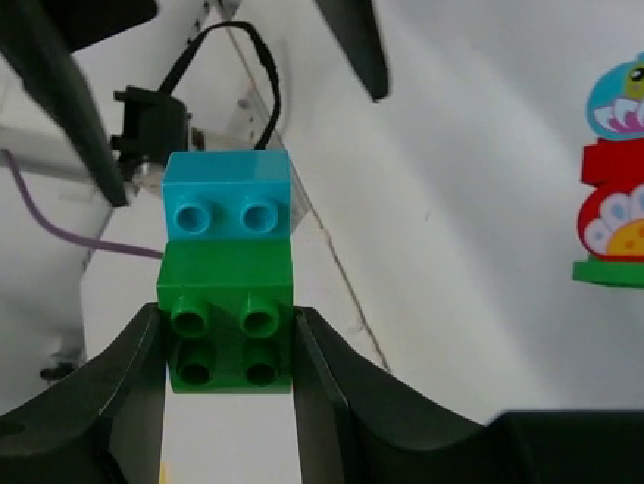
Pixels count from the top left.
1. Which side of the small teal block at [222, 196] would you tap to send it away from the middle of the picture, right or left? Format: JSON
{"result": "right"}
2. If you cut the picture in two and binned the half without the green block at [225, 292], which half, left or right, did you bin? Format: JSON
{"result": "right"}
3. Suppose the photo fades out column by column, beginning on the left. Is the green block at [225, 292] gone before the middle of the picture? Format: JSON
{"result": "yes"}
